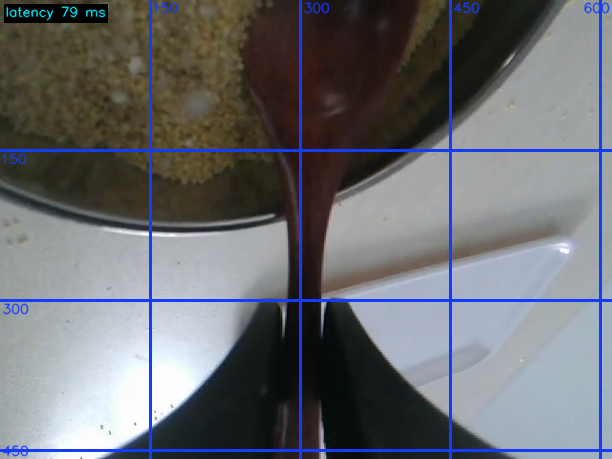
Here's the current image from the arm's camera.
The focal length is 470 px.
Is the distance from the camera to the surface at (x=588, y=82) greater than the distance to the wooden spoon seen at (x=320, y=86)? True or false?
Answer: True.
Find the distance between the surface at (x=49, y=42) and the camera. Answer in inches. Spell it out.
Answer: Four inches.
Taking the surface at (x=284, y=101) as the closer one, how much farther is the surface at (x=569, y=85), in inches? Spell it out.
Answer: Five inches.
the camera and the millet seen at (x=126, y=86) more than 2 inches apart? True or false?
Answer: True.
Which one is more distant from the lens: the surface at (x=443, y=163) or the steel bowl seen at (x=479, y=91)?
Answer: The surface at (x=443, y=163).
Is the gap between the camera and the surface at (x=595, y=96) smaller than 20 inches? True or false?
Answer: True.
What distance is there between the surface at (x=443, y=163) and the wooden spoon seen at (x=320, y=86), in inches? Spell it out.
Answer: Six inches.
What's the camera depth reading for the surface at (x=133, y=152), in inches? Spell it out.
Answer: Four inches.
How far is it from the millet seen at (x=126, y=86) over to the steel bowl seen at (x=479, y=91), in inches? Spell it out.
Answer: Three inches.
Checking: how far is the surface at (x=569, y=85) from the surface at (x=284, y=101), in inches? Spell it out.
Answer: Eight inches.
